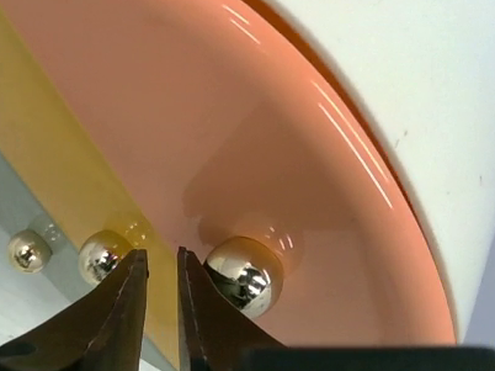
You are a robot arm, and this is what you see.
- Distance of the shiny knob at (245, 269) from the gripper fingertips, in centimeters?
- About 3.1 centimeters.
